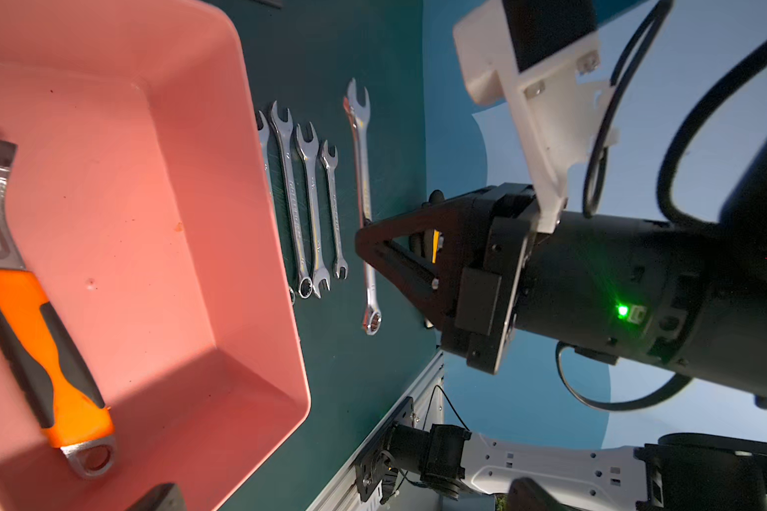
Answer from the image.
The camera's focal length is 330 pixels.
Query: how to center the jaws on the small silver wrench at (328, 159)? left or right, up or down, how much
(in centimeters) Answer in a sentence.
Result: Relative to where the gripper currently aims, the small silver wrench at (328, 159) lies 2.3 cm to the left and 3.5 cm up.
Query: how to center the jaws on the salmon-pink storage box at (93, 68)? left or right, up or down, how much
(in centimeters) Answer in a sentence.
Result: Relative to where the gripper currently aims, the salmon-pink storage box lies 14.0 cm to the left and 10.4 cm up.
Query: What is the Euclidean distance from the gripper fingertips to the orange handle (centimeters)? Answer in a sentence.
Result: The separation between the fingertips and the orange handle measures 16.9 cm.
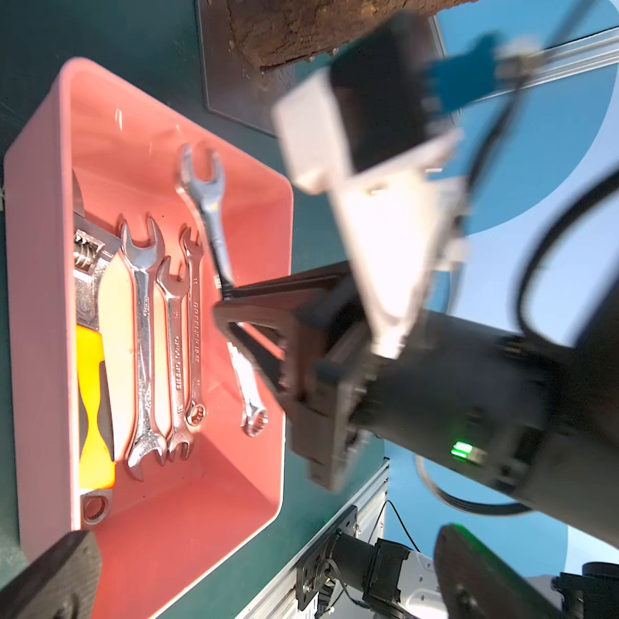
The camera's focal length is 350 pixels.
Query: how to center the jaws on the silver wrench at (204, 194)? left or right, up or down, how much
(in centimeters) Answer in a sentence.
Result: Relative to where the gripper currently aims, the silver wrench at (204, 194) lies 3.5 cm to the left and 6.1 cm up.
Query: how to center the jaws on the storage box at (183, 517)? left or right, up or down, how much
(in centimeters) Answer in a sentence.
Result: Relative to where the gripper currently aims, the storage box lies 6.1 cm to the left and 13.8 cm down.
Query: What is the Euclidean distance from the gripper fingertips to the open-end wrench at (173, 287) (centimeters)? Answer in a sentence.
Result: The separation between the fingertips and the open-end wrench at (173, 287) measures 19.6 cm.
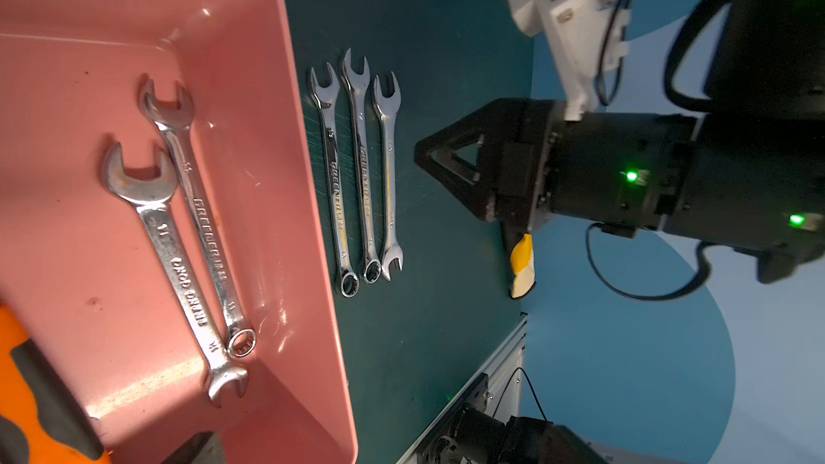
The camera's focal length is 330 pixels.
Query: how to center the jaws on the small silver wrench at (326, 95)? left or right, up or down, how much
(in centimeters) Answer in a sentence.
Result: Relative to where the gripper currently aims, the small silver wrench at (326, 95) lies 4.2 cm to the left and 6.4 cm up.
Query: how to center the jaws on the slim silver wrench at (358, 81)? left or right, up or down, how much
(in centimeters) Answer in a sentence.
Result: Relative to where the gripper currently aims, the slim silver wrench at (358, 81) lies 2.1 cm to the left and 7.2 cm up.
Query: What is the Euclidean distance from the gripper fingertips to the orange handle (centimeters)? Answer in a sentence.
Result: The separation between the fingertips and the orange handle measures 15.2 cm.
